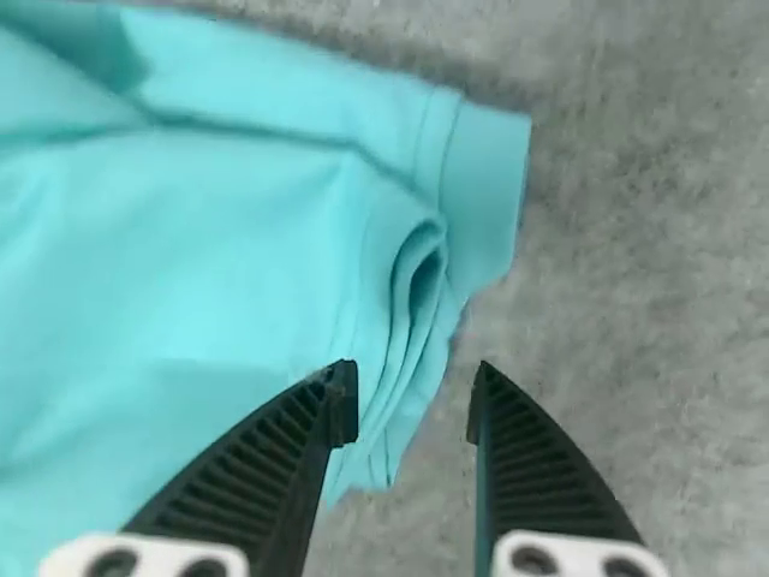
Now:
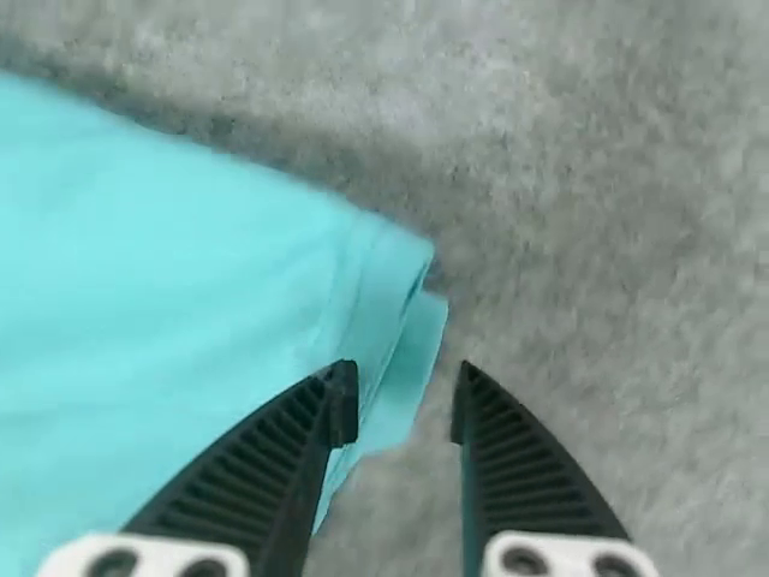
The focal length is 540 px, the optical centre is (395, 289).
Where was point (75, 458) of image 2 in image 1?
[216, 347]
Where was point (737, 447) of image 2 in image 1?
out of view
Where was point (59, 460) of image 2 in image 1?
[204, 352]
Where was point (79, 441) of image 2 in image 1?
[217, 331]
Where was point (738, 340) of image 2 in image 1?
out of view
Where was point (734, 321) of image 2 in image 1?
out of view
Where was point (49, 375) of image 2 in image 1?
[177, 276]
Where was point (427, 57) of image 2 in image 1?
out of view
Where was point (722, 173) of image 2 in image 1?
out of view
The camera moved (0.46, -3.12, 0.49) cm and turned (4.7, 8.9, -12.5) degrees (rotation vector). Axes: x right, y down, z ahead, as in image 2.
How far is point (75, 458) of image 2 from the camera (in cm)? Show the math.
Same point in image 1: (216, 347)
Lens distortion: small
With the camera's turn undone = (216, 347) rotated by (-4.7, -8.9, 12.5) degrees = (101, 344)
Parallax in y = 344 − 458 = -114 px
Pixels from centre = 344 − 289 = 55 px
Depth = (focal length × move down − pixels from centre × move ahead) ÷ parallax = (540 × (-3.12) − 55 × 0.49) ÷ (-114) = (-1684.8 − 26.95) ÷ (-114) = -1711.75 ÷ (-114) = 15.0 cm
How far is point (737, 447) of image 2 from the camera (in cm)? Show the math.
Same point in image 1: out of view, so can't triangulate
Depth ≈ 20.0 cm
